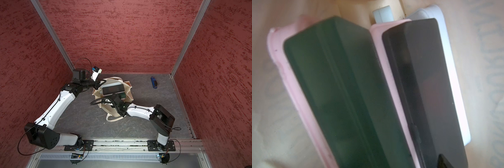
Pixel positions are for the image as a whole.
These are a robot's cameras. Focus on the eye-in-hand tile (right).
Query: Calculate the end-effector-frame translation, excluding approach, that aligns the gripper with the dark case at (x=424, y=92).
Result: 2.3 centimetres to the right and 3.4 centimetres up
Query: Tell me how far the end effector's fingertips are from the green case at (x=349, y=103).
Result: approx. 5.8 centimetres
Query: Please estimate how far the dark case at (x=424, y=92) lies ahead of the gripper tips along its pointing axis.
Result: approx. 3.4 centimetres
